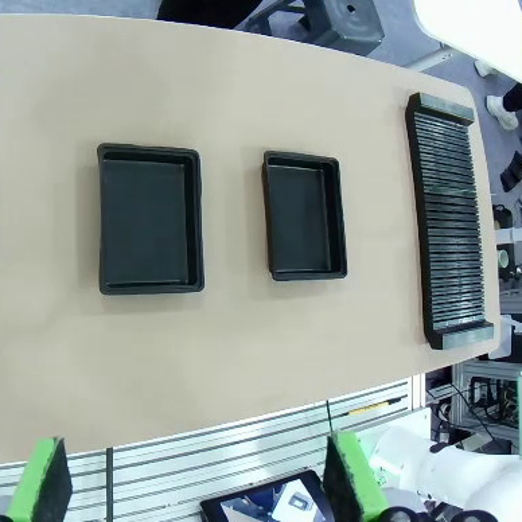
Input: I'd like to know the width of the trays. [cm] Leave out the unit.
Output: 13.2
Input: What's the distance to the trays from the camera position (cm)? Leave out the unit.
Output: 63.5
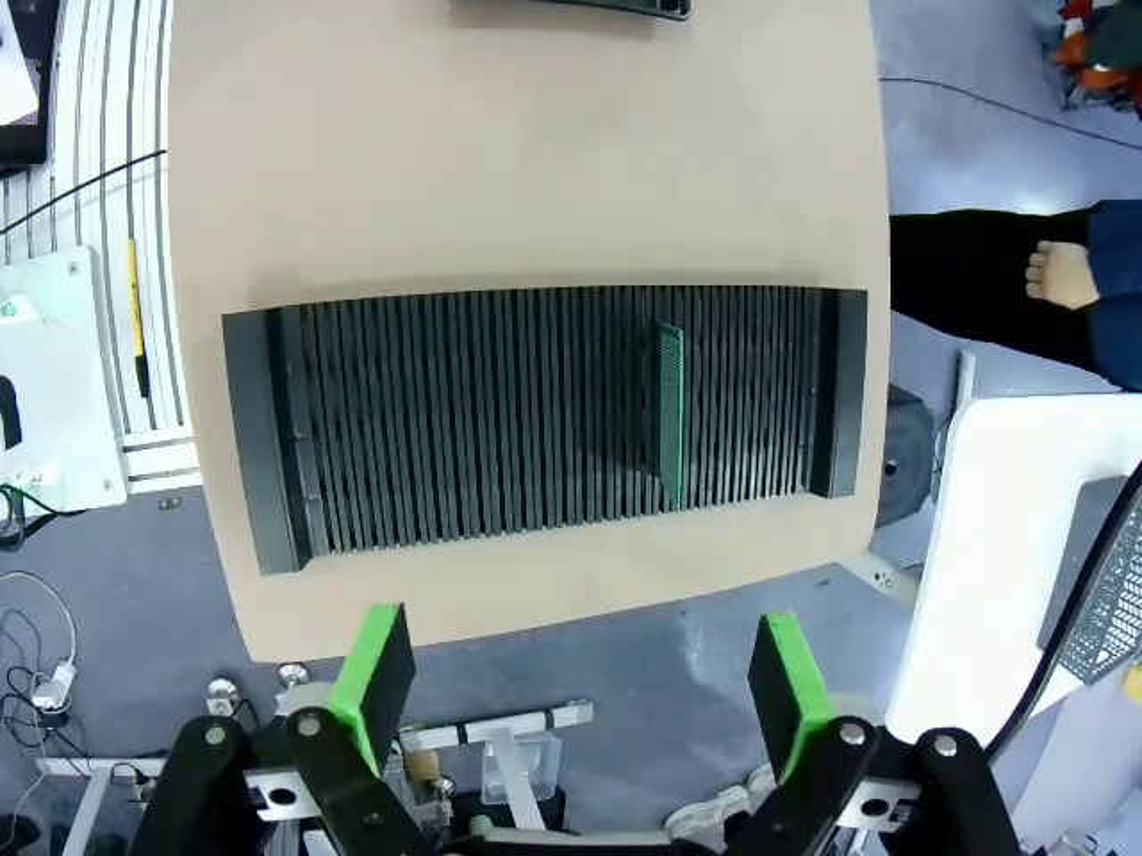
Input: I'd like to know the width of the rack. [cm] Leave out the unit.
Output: 17.5
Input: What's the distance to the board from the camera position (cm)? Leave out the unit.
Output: 44.1
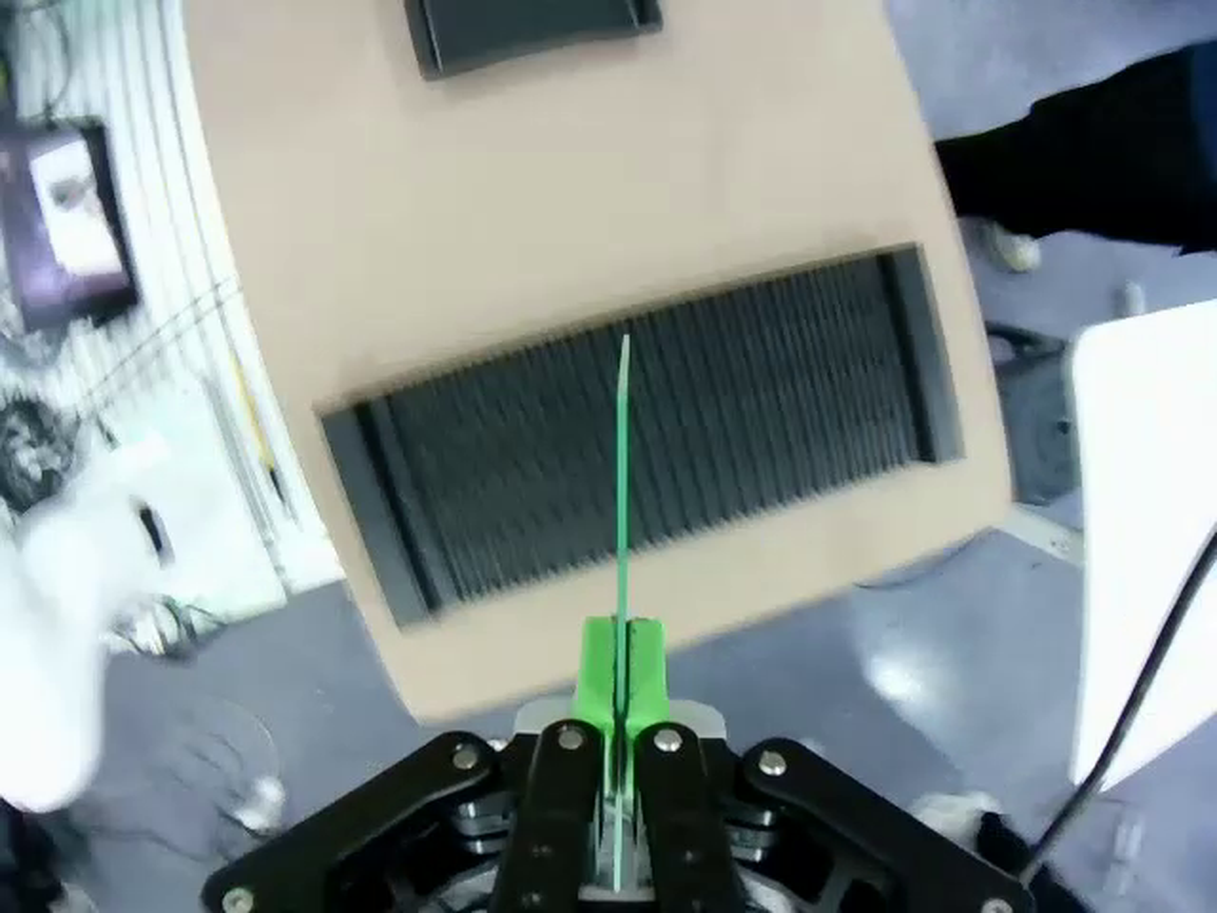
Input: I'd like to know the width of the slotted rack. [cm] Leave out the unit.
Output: 17.4
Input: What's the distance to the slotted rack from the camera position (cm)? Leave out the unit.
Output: 52.1
